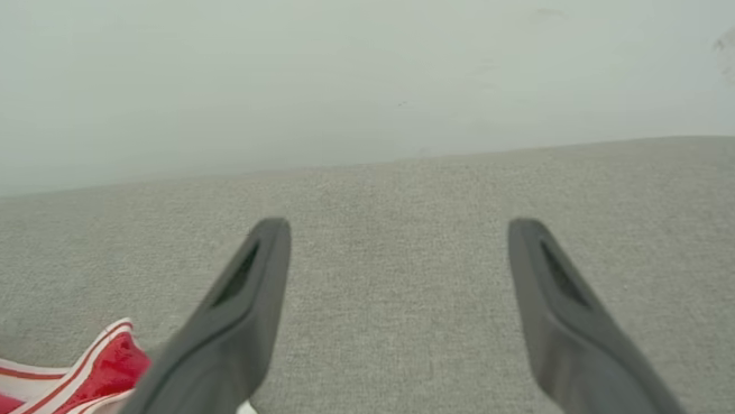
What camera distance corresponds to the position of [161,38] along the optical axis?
2.019 feet

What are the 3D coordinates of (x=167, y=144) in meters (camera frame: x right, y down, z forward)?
(-0.248, -0.079, 0.689)

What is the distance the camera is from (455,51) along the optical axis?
601 millimetres

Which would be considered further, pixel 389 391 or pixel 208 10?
pixel 208 10

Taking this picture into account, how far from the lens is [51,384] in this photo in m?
0.29

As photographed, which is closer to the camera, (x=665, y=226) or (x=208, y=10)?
(x=665, y=226)

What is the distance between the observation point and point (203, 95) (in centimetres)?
65.1

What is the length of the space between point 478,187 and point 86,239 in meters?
0.31

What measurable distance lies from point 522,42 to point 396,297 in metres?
0.38

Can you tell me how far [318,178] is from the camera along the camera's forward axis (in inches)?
18.84

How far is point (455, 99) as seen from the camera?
2.077 feet

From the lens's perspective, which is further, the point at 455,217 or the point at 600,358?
the point at 455,217

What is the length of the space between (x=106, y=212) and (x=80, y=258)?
0.07 m

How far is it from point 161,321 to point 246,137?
37.2cm

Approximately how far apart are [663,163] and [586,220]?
0.11 metres

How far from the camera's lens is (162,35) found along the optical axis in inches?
24.11

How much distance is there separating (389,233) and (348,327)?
8.9 cm

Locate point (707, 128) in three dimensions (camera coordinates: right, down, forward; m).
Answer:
(0.406, -0.094, 0.630)

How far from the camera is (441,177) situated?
0.45 meters

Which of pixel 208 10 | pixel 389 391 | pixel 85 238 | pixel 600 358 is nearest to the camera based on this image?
pixel 600 358

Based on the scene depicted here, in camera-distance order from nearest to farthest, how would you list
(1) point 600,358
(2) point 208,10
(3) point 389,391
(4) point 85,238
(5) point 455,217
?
(1) point 600,358, (3) point 389,391, (5) point 455,217, (4) point 85,238, (2) point 208,10

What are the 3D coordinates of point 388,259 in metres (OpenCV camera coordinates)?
(0.014, 0.034, 0.360)

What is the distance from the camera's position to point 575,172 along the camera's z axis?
428mm
